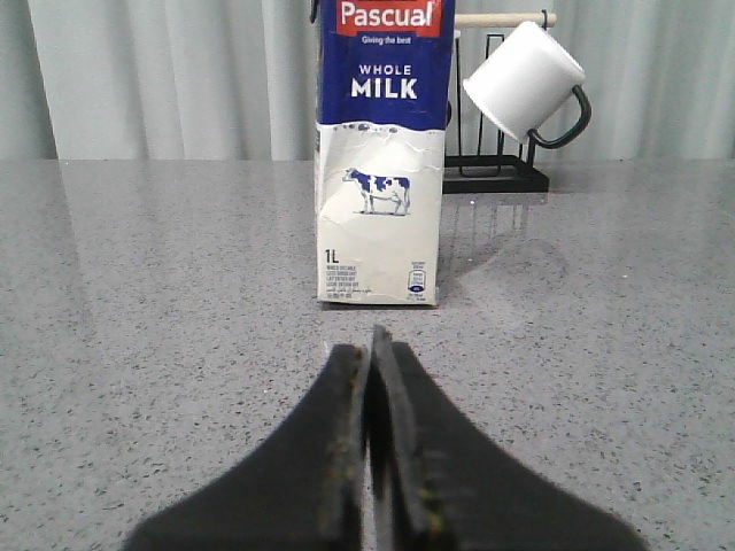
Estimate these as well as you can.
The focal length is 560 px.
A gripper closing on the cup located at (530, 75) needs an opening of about 0.116 m.
